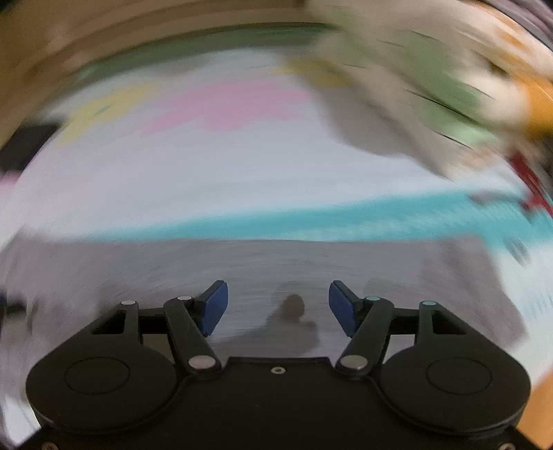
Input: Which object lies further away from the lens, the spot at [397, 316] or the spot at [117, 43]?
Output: the spot at [117, 43]
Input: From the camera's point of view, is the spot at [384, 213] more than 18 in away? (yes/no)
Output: no
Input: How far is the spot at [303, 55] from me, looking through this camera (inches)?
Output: about 23.0 in
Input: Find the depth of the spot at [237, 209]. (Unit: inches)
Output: about 9.9 in
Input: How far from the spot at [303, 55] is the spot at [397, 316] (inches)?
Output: about 28.0 in
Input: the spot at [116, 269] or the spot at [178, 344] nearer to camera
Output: the spot at [178, 344]
